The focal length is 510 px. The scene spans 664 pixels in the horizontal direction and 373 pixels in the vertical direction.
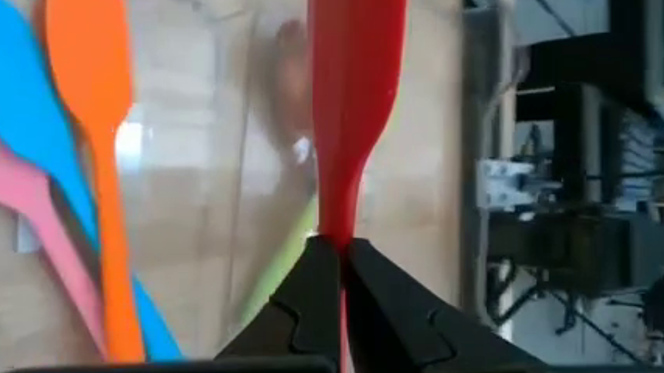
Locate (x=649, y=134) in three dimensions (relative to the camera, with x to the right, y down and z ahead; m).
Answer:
(0.539, -0.090, 0.895)

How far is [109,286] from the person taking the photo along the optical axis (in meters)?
0.202

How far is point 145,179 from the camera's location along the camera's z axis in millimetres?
232

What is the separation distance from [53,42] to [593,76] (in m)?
0.840

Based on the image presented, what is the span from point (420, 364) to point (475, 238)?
0.512 metres

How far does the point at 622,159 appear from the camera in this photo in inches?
32.61

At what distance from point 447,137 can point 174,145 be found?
1.105 ft

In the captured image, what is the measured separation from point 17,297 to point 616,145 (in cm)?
86.6

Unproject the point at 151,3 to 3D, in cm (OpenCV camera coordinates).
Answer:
(-8.6, -8.7, 23.1)

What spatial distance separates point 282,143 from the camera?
0.307m

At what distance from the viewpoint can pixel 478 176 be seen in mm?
548

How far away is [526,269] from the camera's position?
1.764 ft

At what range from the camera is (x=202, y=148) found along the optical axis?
10.22 inches

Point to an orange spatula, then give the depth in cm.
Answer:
[94, 86], 19.5 cm

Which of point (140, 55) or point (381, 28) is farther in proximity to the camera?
point (140, 55)

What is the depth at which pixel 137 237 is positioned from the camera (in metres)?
0.229

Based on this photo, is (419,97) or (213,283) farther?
(419,97)

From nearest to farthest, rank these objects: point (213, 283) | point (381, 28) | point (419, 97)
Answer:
point (381, 28) → point (213, 283) → point (419, 97)
